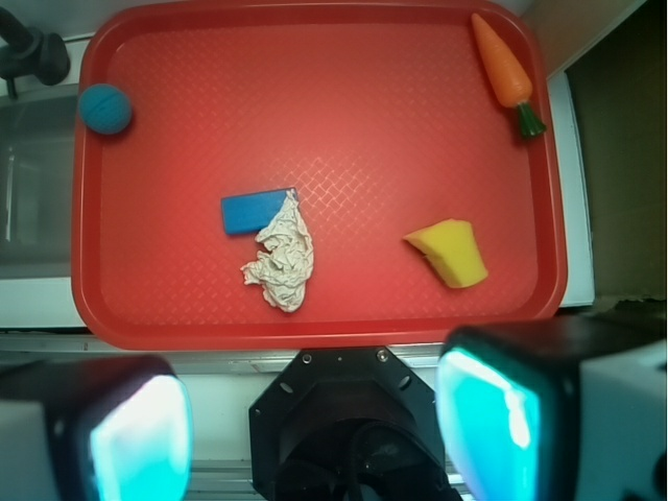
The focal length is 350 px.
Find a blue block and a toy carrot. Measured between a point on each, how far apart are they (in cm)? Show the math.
Blue block: pixel (255, 211), depth ≈ 27.2 cm
Toy carrot: pixel (504, 70), depth ≈ 27.9 cm
Difference across the image ≈ 24.1 cm
Depth difference = 27.9 − 27.2 = 0.7 cm
Total distance = √(difference across the image² + depth difference²) = √(24.1² + 0.7²) = 24.1 cm
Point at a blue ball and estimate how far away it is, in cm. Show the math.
Position in the image: (104, 109)
Edge pixels: (78, 109), (132, 109)
Apparent size = 132 − 78 = 54 px
True size ≈ 4.0 cm
Depth = focal length × true size / apparent size = 350 × 4.0 / 54 = 25.9 cm
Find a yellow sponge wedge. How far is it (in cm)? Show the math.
Position in the image: (452, 253)
Edge pixels: (435, 224), (459, 288)
Apparent size = √((459 − 435)² + (288 − 224)²) = 68 px
True size ≈ 5.4 cm
Depth = focal length × true size / apparent size = 350 × 5.4 / 68 = 27.8 cm
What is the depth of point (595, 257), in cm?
29.1
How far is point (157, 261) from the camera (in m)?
0.282
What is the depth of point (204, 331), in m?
0.272
